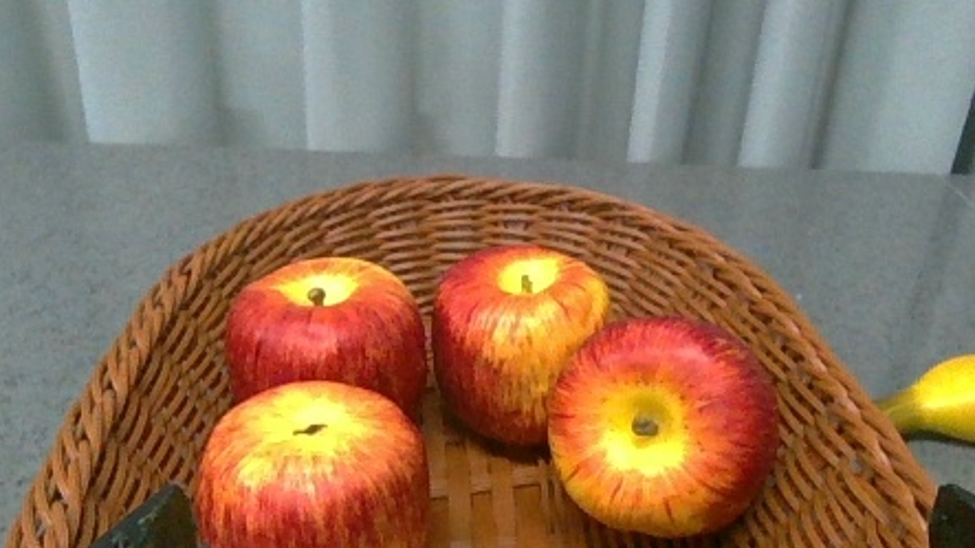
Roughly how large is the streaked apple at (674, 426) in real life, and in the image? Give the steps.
Actual size ≈ 6.8 cm
Opposite edges: (549, 426), (778, 426)
Size in pixels = 778 - 549 = 229 px
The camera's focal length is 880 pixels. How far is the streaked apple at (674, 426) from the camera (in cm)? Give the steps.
Depth = focal length × actual size / size in pixels = 880 × 6.8 / 229 = 26.1 cm
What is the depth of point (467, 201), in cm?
42.2
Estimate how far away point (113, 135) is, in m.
0.66
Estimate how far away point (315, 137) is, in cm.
65.7
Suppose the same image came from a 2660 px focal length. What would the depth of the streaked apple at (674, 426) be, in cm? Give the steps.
Depth = focal length × actual size / size in pixels = 2660 × 6.8 / 229 = 79.0 cm
